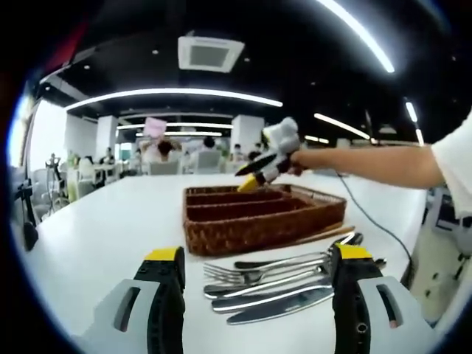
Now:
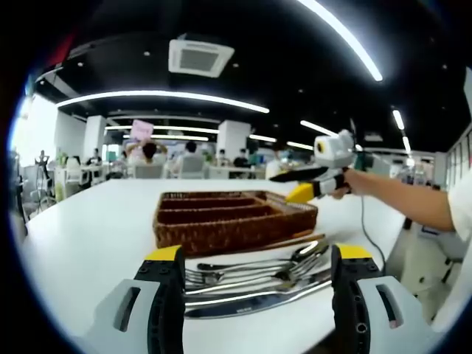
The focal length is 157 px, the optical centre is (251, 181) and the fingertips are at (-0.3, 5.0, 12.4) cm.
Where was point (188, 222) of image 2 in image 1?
[222, 218]
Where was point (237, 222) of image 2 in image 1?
[271, 216]
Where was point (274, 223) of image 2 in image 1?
[306, 216]
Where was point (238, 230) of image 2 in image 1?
[271, 225]
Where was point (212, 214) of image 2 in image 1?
[242, 209]
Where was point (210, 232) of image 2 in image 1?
[246, 228]
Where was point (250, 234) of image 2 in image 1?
[283, 229]
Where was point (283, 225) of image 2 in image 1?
[314, 218]
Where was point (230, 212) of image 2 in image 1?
[262, 206]
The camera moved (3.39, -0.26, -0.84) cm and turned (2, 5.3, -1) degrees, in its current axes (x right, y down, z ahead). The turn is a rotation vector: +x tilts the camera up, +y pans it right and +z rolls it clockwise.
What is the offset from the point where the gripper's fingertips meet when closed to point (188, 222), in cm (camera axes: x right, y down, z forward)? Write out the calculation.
Match in image 1: (222, 218)
Lens distortion: too large to triangulate
Estimated depth ≈ 28.8 cm
Right of the camera ≈ -12.5 cm
Down from the camera ≈ 8.1 cm
Offset = (right, down, depth) − fingertips = (-12.5, 8.1, 28.8) − (-0.3, 5.0, 12.4) = (-12.2, 3.1, 16.4) cm
Between the fingers? no
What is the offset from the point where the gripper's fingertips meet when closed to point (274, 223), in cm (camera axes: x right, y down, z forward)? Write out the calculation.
Match in image 1: (306, 216)
Lens distortion: too large to triangulate
Estimated depth ≈ 27.8 cm
Right of the camera ≈ 4.3 cm
Down from the camera ≈ 7.5 cm
Offset = (right, down, depth) − fingertips = (4.3, 7.5, 27.8) − (-0.3, 5.0, 12.4) = (4.6, 2.5, 15.4) cm
Between the fingers? no
